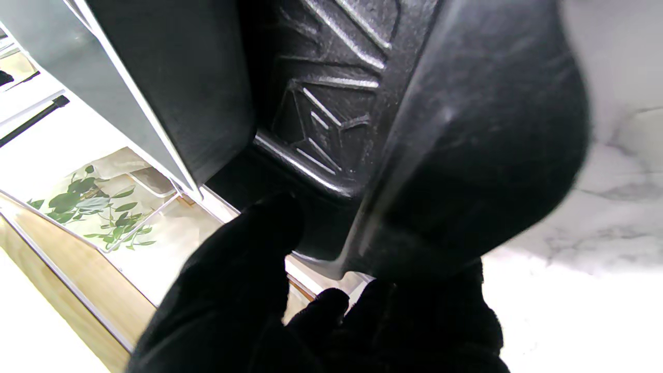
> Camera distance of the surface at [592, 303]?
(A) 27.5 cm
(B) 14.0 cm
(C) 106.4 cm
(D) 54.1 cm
(B)
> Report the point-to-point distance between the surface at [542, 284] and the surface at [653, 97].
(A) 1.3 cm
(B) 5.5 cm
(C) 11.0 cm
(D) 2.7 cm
(C)
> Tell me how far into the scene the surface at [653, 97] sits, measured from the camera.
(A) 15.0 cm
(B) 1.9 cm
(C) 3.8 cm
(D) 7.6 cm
(D)
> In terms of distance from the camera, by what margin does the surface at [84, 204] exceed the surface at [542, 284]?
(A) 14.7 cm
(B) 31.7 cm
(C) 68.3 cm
(C)
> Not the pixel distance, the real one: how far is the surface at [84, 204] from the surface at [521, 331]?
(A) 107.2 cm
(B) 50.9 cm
(A)
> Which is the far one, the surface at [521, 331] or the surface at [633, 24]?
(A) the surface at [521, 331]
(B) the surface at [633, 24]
(A)
